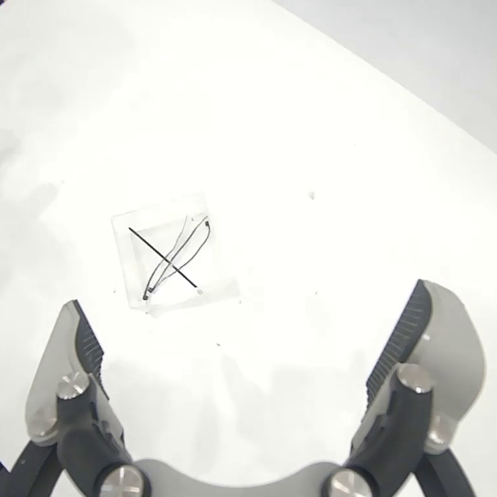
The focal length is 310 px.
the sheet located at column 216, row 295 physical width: 112 millimetres.
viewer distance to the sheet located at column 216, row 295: 310 millimetres.
